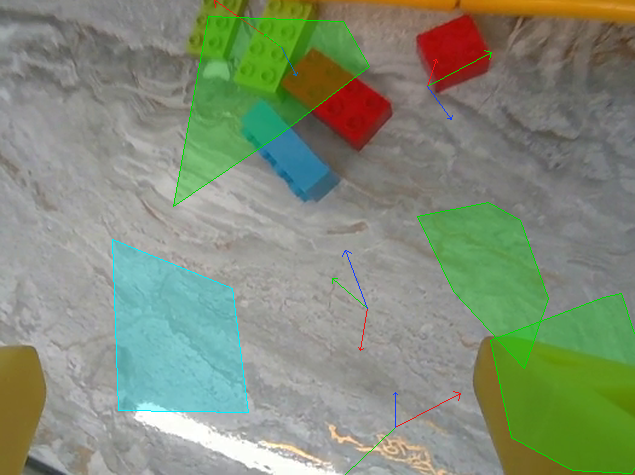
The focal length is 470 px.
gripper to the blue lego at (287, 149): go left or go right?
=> right
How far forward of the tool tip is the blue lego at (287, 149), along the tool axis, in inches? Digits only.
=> 7.4
